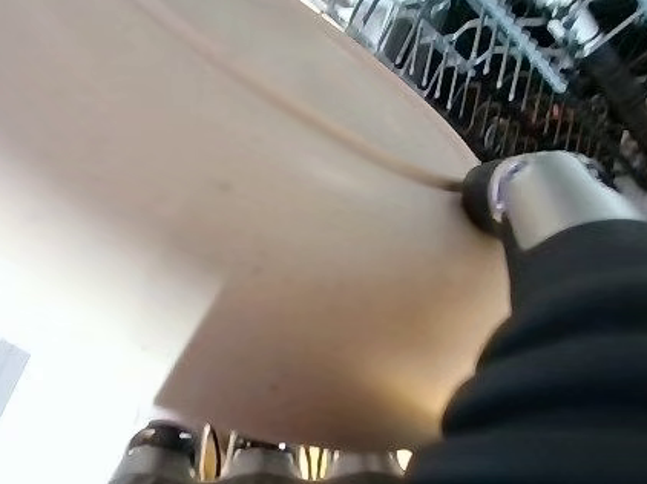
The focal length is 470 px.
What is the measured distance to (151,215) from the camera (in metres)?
0.069

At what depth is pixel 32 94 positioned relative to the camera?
66 millimetres

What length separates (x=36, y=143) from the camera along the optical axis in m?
0.066

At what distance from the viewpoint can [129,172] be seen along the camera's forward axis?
6.8 centimetres

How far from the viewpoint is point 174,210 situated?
0.229 feet

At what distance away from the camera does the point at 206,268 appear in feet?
0.236

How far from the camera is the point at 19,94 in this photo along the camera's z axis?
0.065 metres

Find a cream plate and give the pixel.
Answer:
(129,127)

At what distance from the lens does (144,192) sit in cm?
6.9
